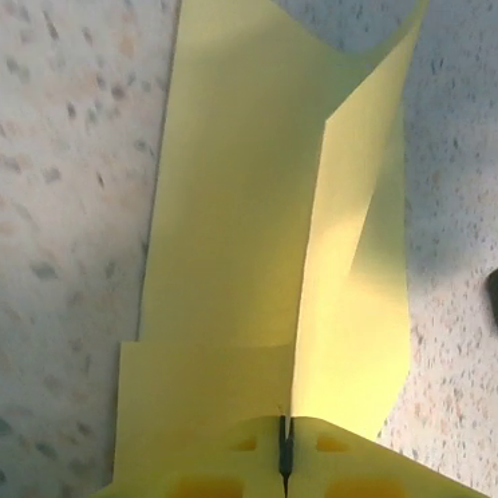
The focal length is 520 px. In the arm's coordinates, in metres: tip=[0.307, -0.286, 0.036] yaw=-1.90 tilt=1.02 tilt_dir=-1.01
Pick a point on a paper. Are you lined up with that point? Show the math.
Paper: pixel (275, 304)
Where the gripper would land if lowered vertically: (203, 438)
Offset right in the picture ≈ 0.019 m
Offset up in the picture ≈ 0.031 m
Picture right, in the arm's axes = (cos(yaw), sin(yaw)) = (cos(-1.90), sin(-1.90)) = (-0.323, -0.946)
Picture up, in the arm's axes = (-sin(yaw), cos(yaw)) = (0.946, -0.323)
Move = offset right * picture right + offset up * picture up = 0.019 * (-0.323, -0.946) + 0.031 * (0.946, -0.323) = (0.023, -0.028) m
Target = tip + move = (0.307, -0.286) + (0.023, -0.028) = (0.330, -0.314) m
Length of the move = sqrt(0.023^2 + (-0.028)^2) = 0.036 m
Lined up (within 0.02 m)? 0.036 >= 0.02, so no
